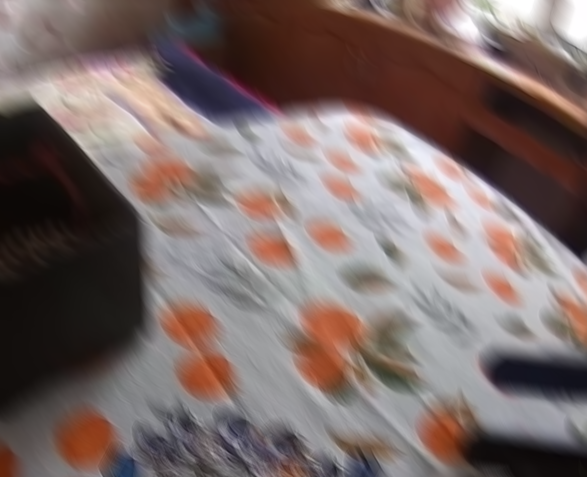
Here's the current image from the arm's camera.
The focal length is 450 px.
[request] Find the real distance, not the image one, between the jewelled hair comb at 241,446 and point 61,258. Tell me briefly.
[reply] They're about 7.7 cm apart.
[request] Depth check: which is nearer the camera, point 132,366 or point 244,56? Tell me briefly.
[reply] The closer one is point 132,366.
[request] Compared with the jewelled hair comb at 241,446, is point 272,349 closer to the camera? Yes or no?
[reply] no
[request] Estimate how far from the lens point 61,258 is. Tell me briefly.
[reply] Roughly 11.5 cm.
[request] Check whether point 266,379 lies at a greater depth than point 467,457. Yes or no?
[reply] yes
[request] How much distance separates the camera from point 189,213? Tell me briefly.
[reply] About 23.3 cm.
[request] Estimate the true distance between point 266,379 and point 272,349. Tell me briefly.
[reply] roughly 1.5 cm
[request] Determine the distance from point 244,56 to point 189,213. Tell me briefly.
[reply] Around 172.8 cm.
